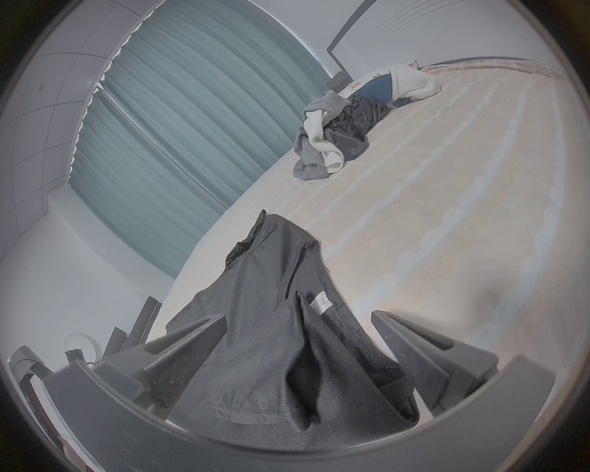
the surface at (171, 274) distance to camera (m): 2.1
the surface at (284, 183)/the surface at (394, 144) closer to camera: surface at (394, 144)
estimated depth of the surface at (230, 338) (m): 0.2
